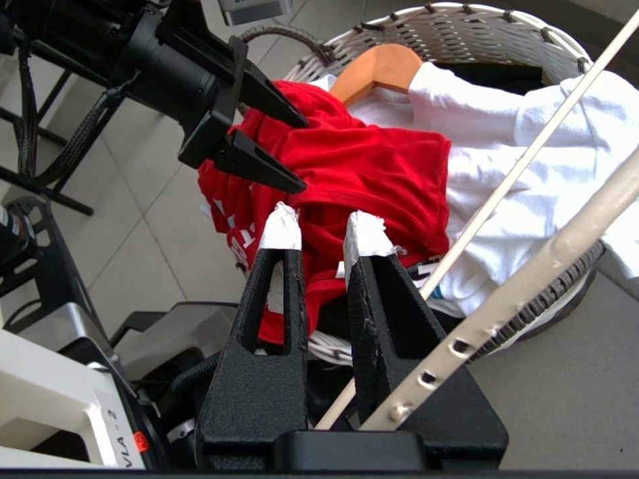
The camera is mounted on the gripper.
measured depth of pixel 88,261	123.5 cm
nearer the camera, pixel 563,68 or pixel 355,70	pixel 563,68
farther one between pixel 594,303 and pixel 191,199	pixel 191,199
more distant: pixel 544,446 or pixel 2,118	pixel 2,118
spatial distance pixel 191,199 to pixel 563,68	86.0 cm
